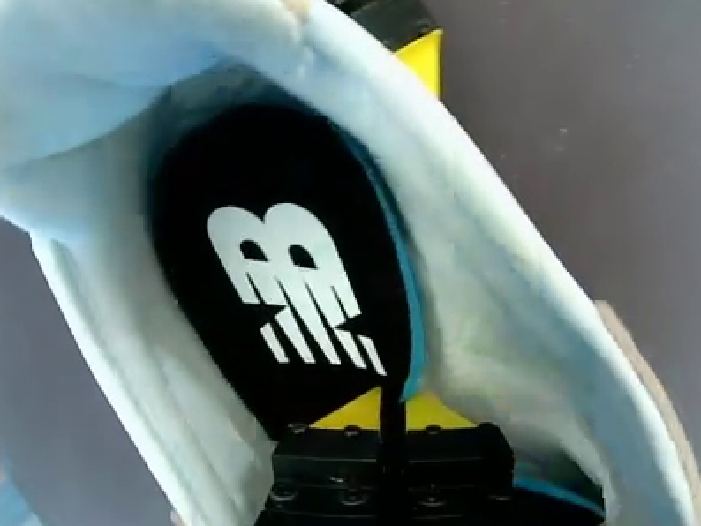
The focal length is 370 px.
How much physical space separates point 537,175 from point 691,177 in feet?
0.294

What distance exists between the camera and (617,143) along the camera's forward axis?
120mm

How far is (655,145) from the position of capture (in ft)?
0.386

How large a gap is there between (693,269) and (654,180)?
51 mm

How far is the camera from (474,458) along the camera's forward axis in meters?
0.070

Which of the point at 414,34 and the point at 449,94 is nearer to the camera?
the point at 414,34

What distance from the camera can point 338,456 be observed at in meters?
0.076

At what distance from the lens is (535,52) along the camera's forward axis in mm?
119

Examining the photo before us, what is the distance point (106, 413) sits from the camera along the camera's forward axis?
0.159 meters

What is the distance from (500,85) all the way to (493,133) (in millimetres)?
20

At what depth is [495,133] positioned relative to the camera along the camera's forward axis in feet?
0.412

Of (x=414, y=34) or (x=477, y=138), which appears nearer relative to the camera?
(x=414, y=34)

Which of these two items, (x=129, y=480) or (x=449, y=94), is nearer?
(x=449, y=94)

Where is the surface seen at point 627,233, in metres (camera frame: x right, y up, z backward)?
(0.116, 0.012, -0.124)

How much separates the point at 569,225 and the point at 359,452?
11.4cm

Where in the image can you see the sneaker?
[142,16]

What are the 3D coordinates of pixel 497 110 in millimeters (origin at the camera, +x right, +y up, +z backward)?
(54, 58, -124)

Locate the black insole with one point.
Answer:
(283,217)

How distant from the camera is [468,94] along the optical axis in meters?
0.125
